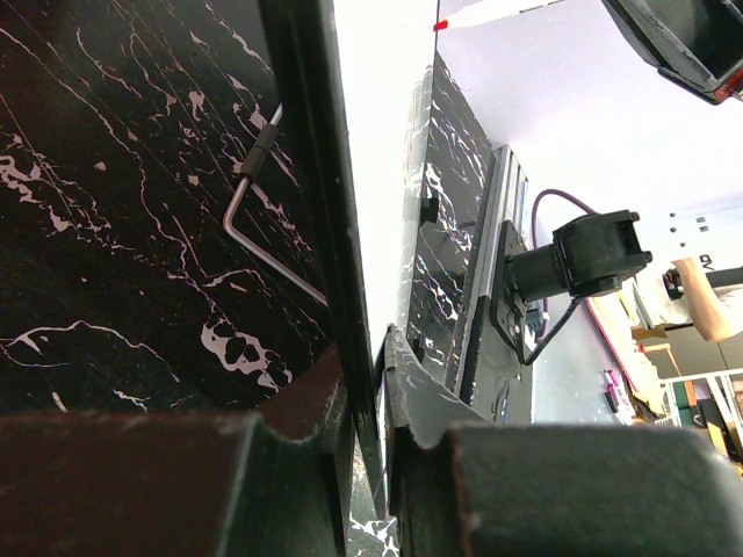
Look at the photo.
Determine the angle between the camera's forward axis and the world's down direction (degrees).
54
